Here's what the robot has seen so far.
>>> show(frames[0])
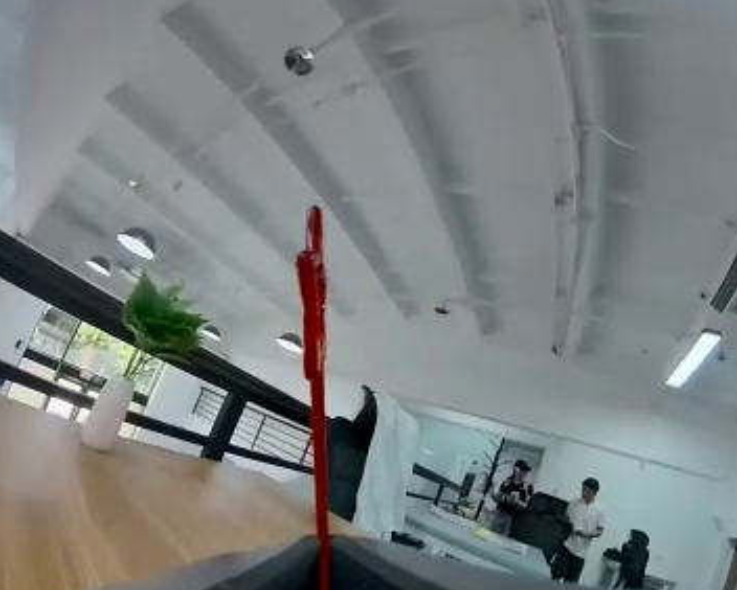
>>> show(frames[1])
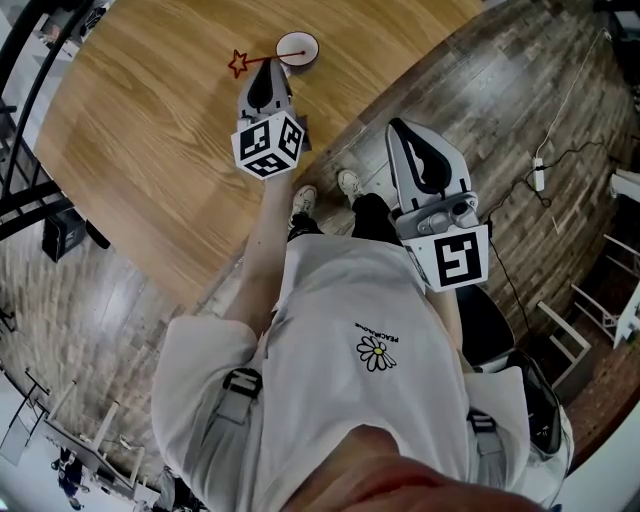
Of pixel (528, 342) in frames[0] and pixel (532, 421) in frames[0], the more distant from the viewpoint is pixel (528, 342) in frames[0].
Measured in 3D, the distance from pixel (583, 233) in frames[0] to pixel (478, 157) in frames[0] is 3.8 ft.
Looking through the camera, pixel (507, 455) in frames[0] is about 15.3 ft away.
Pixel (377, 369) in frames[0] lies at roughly 19.7 ft from the camera.
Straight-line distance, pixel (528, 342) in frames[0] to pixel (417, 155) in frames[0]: 11.9 ft.
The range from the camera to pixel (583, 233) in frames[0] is 9.3 ft.
